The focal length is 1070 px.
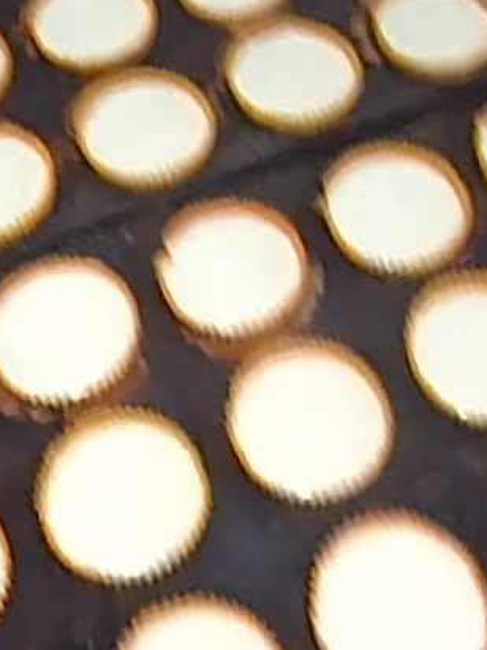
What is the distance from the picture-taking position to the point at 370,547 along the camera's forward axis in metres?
0.492

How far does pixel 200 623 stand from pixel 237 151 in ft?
0.850

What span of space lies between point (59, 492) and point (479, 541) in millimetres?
193

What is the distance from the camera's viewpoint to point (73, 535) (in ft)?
1.650

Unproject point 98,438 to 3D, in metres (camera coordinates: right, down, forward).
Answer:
(-0.069, 0.053, 0.522)

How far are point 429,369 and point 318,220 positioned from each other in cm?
10.3

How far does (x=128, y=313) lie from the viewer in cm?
55.7

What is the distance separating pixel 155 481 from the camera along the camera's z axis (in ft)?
1.694

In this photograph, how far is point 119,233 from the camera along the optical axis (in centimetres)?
59.0

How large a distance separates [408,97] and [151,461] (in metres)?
0.267

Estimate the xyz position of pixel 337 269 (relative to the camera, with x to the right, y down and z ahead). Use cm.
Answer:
(4.9, -3.0, 56.5)

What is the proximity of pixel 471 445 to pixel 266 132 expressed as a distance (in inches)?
8.44

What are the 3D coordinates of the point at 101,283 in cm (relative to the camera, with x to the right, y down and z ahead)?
(-7.4, -2.2, 56.1)

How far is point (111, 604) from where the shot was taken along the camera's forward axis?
49.5 cm

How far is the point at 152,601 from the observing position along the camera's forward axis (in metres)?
0.489

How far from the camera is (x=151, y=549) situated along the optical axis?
50.4 centimetres

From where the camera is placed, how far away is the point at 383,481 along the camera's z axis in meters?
0.513
